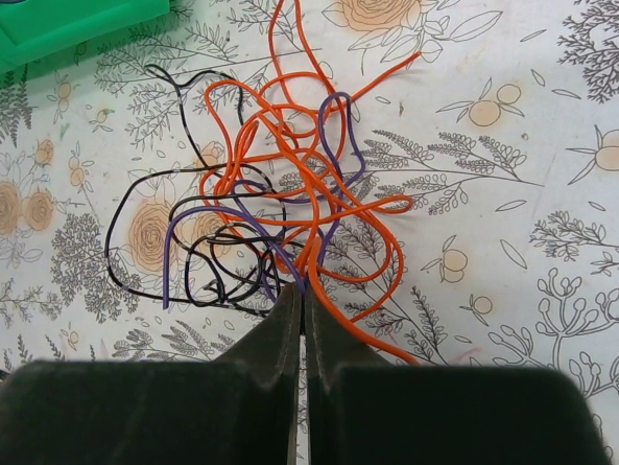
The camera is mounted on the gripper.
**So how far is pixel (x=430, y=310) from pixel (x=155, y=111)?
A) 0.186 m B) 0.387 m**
A) 0.186 m

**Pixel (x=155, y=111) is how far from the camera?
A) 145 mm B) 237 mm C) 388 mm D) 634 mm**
B) 237 mm

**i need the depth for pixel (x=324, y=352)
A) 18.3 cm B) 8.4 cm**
B) 8.4 cm

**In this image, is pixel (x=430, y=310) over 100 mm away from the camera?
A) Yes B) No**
A) Yes

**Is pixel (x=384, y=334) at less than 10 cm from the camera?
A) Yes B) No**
B) No

